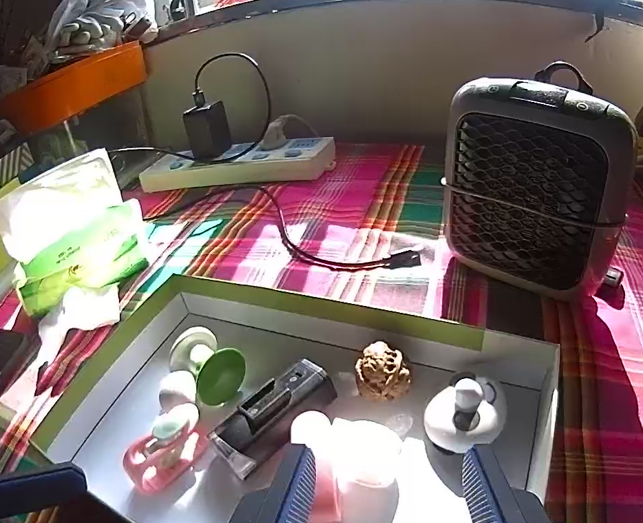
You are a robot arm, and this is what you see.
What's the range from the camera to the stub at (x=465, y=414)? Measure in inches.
6.6 inches.
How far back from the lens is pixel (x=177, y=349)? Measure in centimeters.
21.9 centimeters.
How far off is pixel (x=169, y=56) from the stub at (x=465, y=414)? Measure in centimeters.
70.0 centimeters.
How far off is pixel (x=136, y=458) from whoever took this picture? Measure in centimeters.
17.6 centimeters.
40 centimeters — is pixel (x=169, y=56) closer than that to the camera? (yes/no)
No.
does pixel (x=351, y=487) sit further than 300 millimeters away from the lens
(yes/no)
No.
